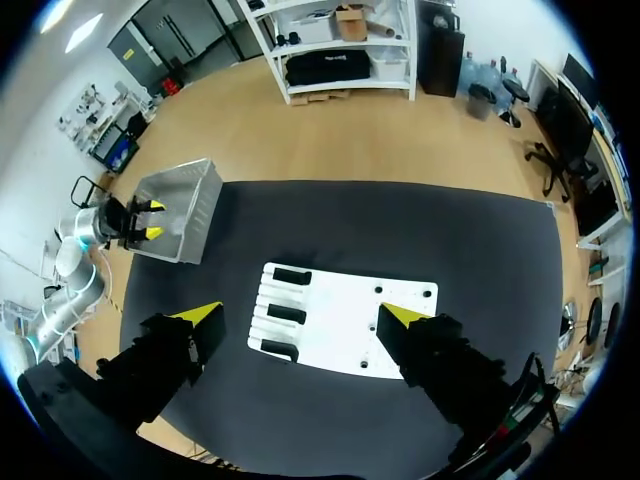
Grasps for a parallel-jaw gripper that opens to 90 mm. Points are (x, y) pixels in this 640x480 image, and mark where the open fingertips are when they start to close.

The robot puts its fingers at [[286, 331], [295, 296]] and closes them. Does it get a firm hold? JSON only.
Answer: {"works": true}

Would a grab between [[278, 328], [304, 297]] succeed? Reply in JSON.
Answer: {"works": true}

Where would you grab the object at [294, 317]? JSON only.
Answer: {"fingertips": [[288, 326], [293, 301]]}

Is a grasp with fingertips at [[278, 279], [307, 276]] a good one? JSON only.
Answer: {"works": false, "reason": "too_narrow"}

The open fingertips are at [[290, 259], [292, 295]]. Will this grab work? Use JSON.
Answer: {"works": true}

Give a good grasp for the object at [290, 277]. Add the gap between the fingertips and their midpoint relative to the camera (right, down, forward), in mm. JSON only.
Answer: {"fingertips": [[292, 290], [297, 266]], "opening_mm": 41, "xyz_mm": [-21, 75, 344]}

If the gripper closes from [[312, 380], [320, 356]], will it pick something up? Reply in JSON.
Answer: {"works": false, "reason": "misses"}

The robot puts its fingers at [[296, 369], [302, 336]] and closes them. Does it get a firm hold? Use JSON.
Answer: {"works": true}

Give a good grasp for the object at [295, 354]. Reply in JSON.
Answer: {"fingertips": [[280, 359], [286, 335]]}

